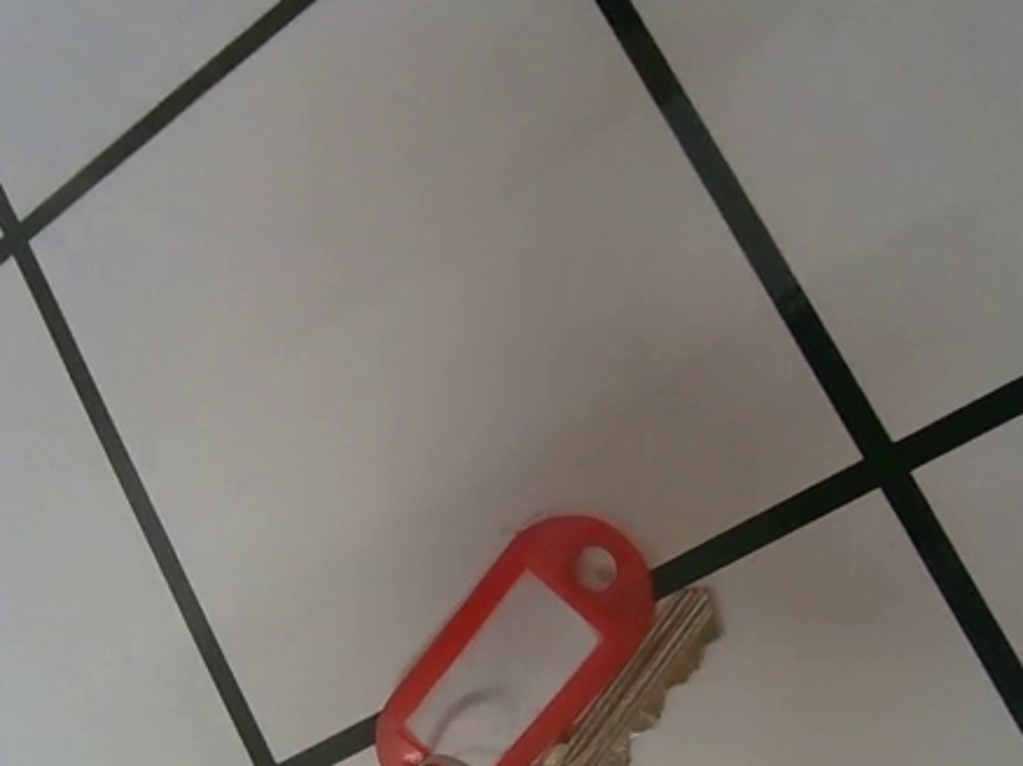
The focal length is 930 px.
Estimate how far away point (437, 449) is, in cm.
13.3
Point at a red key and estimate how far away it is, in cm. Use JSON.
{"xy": [575, 556], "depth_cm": 12.6}
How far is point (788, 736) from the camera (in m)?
0.119
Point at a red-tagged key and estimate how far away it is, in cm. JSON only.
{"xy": [550, 627], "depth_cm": 12.8}
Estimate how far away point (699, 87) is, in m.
0.119
